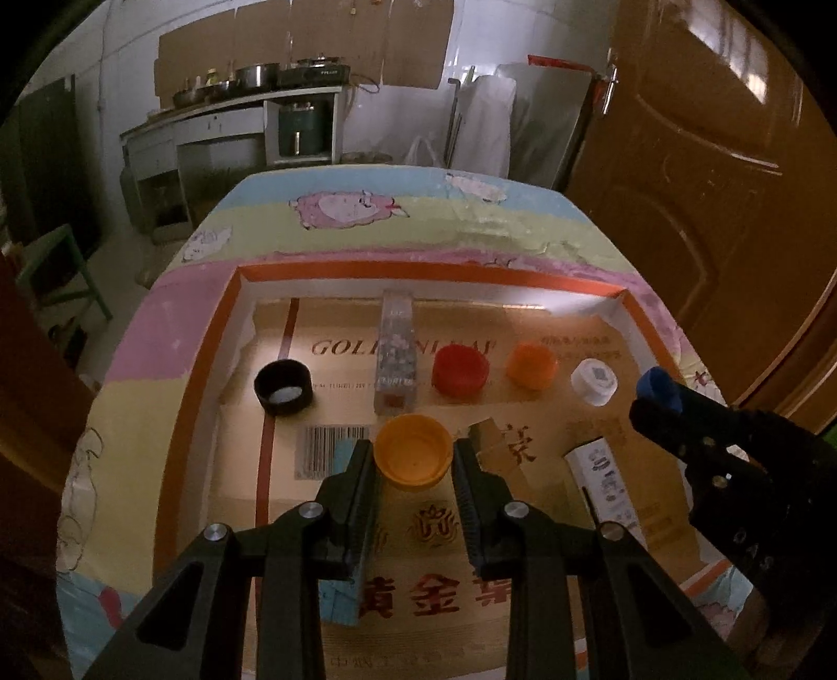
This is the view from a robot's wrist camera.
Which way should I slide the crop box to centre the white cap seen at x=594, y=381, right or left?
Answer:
right
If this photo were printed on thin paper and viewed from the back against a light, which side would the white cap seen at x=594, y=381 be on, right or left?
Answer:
left
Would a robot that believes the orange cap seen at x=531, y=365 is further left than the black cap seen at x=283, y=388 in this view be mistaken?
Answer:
yes
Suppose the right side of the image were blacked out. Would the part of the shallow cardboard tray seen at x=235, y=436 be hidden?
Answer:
no
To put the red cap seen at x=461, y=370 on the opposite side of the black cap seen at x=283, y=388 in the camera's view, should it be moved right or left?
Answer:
left
